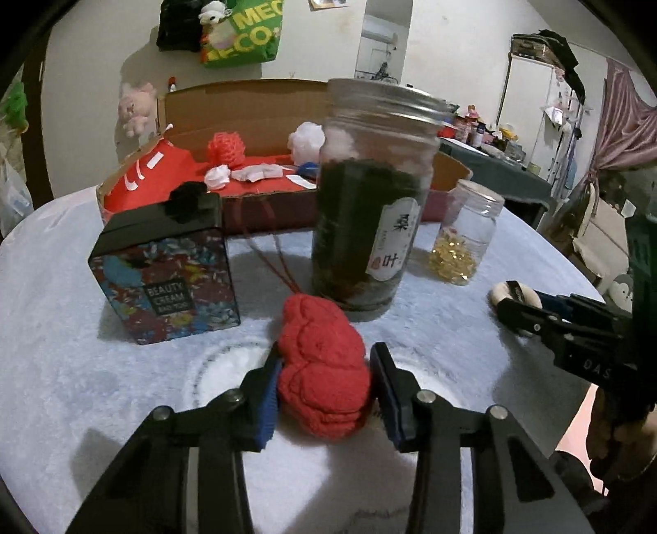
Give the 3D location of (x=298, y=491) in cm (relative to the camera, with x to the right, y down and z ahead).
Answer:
(-1.2, 8.4, 7.7)

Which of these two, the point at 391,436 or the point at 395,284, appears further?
the point at 395,284

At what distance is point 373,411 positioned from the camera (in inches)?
4.15

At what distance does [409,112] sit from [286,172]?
0.889 feet

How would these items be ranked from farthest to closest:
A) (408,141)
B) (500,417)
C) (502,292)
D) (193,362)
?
(502,292) > (193,362) > (408,141) > (500,417)

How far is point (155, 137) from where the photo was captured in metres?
0.24

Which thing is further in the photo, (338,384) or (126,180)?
(126,180)

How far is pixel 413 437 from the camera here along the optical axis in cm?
6.4

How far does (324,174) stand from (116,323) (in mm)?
154

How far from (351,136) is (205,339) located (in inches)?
4.88

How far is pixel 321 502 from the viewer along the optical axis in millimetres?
74

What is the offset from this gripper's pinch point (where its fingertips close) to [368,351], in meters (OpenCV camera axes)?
(0.022, 0.001, 0.002)

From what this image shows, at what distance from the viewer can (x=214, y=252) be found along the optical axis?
0.10 metres

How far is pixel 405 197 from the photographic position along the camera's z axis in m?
0.10

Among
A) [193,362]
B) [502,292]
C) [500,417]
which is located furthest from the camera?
[502,292]

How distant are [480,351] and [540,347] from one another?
0.07 m

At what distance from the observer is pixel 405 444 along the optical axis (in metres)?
0.06

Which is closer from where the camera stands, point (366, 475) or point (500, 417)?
point (500, 417)

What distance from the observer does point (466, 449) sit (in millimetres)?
93

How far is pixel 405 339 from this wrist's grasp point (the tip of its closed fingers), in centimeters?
4.6

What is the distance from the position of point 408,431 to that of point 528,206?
1857 mm

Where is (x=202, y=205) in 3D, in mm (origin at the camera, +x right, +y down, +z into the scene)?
(-61, -39, 106)

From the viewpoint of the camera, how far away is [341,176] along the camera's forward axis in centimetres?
10.1

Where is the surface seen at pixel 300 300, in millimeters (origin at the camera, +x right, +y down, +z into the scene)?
(-14, 8, 122)

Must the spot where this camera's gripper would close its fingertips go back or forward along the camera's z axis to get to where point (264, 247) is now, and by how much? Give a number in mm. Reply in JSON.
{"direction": "forward", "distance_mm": 57}

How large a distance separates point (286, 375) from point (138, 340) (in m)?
0.09

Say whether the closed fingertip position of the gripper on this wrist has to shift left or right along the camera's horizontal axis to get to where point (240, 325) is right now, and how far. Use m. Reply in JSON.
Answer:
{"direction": "left", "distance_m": 0.050}
